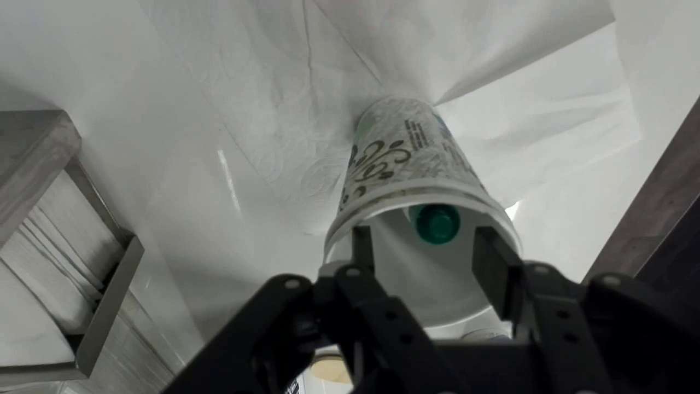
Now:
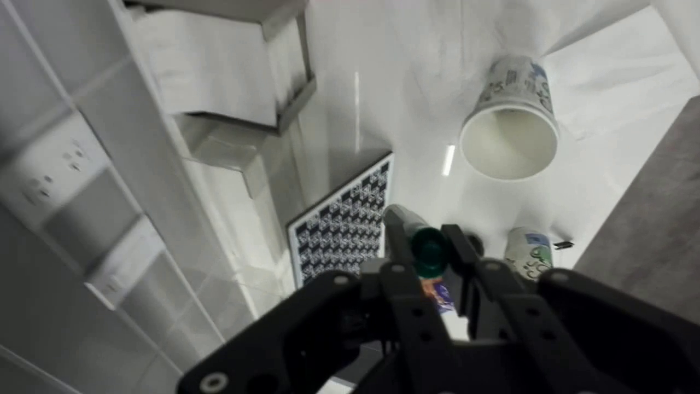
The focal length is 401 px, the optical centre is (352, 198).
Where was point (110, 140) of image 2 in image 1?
out of view
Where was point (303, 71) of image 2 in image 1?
[109, 238]
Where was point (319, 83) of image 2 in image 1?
[145, 241]
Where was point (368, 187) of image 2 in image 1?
hidden
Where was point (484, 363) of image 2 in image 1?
on the gripper
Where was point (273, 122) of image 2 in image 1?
[67, 355]
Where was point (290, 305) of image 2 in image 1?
on the gripper
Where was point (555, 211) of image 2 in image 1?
hidden
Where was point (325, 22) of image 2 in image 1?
[121, 160]
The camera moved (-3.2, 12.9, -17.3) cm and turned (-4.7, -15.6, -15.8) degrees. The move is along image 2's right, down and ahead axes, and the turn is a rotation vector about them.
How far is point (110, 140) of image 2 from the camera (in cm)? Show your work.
Same point in image 1: out of view, so can't triangulate
Estimated depth ≈ 53.2 cm
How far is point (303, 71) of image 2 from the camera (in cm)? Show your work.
Same point in image 1: (109, 238)
Lens distortion: small
Corrected for the turn = (109, 238) rotated by (4.7, 15.6, 15.8) degrees = (241, 156)
Disparity in y = 156 - 71 = 85 px
Pixels from centre = 156 - 198 = -42 px
Depth = (focal length · move down - pixels from centre · move ahead) / disparity = (401 · 12.9 - (-42) · (-17.3)) / 85 = (5172.9 - 726.6) / 85 = 4446.3 / 85 = 52.3 cm
